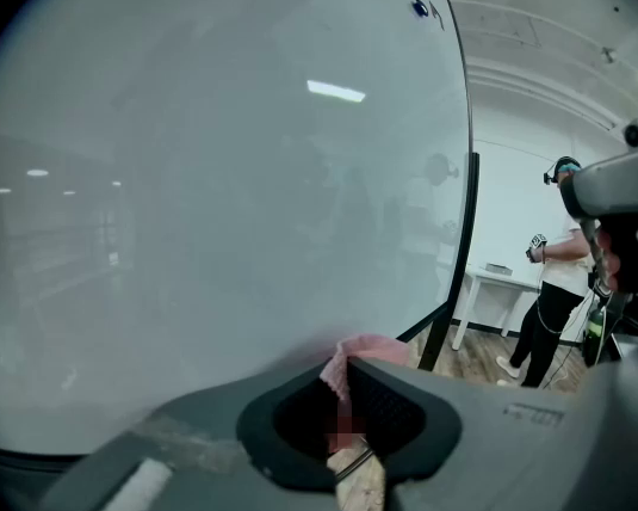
Of pixel (484, 188) and the whiteboard at (190, 195), is the latter farther from the camera?
Nope.
What's the camera's distance to pixel (310, 322)? (in centimetres)
11.6 cm.
What is the depth value of pixel (471, 346)? (in centimetres)
121.6 cm.
What is the true 3D distance from the whiteboard at (190, 195) to pixel (484, 188)? (in centimetres)
224.1 cm.
What distance is pixel (389, 164) from the camera at? (in centimetres)
13.7 cm.
Please give distance of pixel (310, 322) from pixel (389, 164). (in centimetres)
14.1 cm.
Compare the depth of pixel (465, 353) and pixel (389, 186). Which is farther?
Pixel (465, 353).
